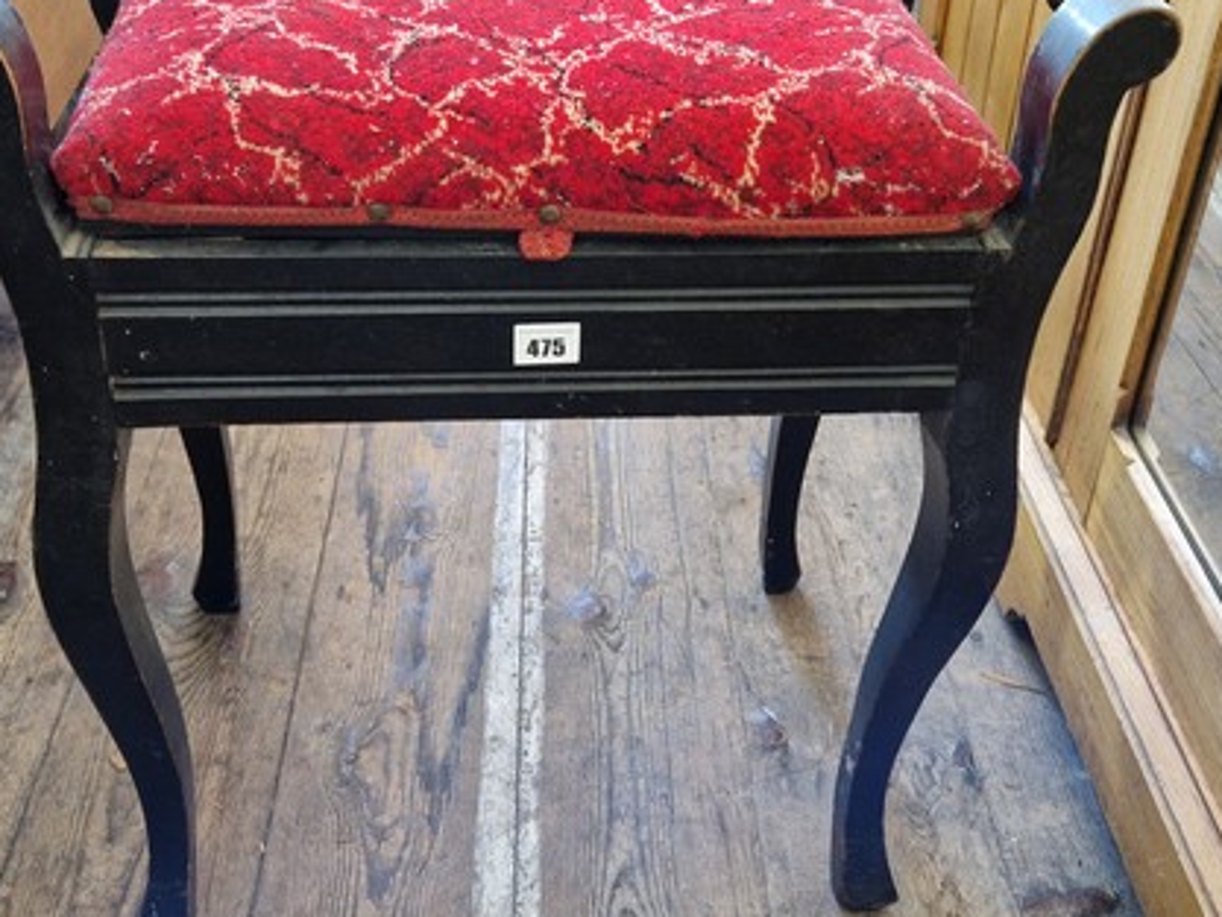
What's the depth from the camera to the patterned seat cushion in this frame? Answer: 114.1 cm
